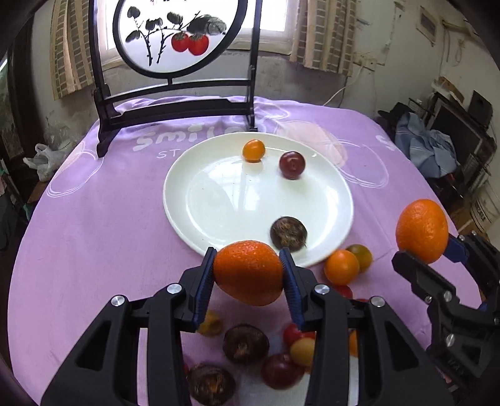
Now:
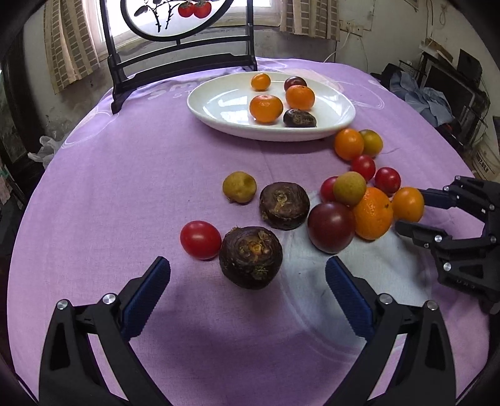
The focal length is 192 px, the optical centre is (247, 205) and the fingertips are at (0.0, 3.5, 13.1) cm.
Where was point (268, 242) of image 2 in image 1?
[223, 383]
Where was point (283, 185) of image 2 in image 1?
[246, 334]
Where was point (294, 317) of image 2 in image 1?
out of view
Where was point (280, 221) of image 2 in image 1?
[238, 360]
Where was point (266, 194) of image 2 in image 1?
[229, 340]
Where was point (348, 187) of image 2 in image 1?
[301, 358]
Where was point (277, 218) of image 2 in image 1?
[236, 359]
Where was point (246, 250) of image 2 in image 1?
[205, 389]
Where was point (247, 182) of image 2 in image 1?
[212, 327]
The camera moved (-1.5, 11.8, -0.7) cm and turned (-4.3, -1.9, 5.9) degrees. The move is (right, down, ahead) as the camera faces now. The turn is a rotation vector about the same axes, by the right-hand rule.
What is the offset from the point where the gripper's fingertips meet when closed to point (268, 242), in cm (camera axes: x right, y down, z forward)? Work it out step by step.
In image 1: (223, 383)
Lens distortion: too large to triangulate
Depth by eye ≈ 12.7 cm
Right of the camera = (x - centre x) × depth / focal length = (268 - 247) × 12.7 / 192 = 1.4 cm
Down from the camera = (y - centre y) × depth / focal length = (242 - 205) × 12.7 / 192 = 2.4 cm
Offset = (right, down, depth) - fingertips = (1.4, 2.4, 12.7) - (0.0, 3.5, 13.1) = (1.4, -1.1, -0.4) cm
Between the fingers? maybe
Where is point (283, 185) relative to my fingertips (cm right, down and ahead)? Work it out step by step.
In image 1: (246, 334)
Lens distortion: too large to triangulate
Depth by eye ≈ 15.7 cm
Right of the camera = (x - centre x) × depth / focal length = (283 - 247) × 15.7 / 192 = 2.9 cm
Down from the camera = (y - centre y) × depth / focal length = (185 - 205) × 15.7 / 192 = -1.6 cm
Offset = (right, down, depth) - fingertips = (2.9, -1.6, 15.7) - (0.0, 3.5, 13.1) = (2.9, -5.1, 2.6) cm
Between the fingers? no
